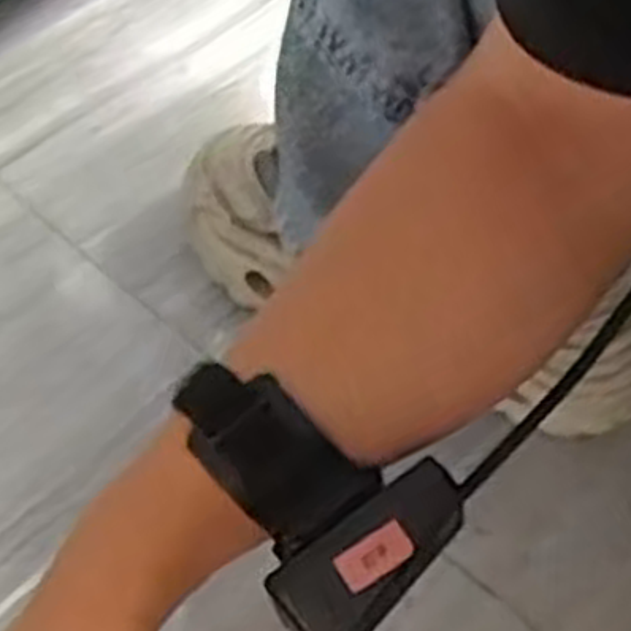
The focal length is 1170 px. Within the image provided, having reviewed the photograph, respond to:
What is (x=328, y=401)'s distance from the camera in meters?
0.377

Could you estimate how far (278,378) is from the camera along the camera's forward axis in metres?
0.378

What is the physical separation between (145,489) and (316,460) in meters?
0.056

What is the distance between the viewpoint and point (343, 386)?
37.5 centimetres

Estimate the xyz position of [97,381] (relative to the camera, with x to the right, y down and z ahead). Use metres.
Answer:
(-0.120, 0.036, 0.636)

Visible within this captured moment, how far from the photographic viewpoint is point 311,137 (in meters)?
0.513

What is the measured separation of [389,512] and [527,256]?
9.2 centimetres

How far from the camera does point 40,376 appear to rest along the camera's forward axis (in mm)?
634

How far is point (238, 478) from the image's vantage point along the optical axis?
1.224 feet

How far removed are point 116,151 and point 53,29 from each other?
0.113 metres

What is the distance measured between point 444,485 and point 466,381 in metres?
0.036

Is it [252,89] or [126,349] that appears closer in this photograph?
[126,349]

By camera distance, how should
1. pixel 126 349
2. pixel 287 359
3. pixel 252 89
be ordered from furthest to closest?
pixel 252 89 → pixel 126 349 → pixel 287 359

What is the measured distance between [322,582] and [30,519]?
0.853 ft

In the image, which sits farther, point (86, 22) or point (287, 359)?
point (86, 22)

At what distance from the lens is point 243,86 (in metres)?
0.776

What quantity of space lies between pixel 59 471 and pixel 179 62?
0.315 m

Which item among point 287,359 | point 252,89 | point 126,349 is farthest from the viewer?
point 252,89

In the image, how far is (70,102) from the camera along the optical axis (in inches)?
29.45

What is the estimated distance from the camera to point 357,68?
1.527 feet

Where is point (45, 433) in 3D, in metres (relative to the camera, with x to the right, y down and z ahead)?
(-0.144, 0.063, 0.613)

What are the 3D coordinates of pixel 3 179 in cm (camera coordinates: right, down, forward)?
(-19.2, -8.4, 70.3)

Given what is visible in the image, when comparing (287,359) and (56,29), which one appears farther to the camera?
(56,29)
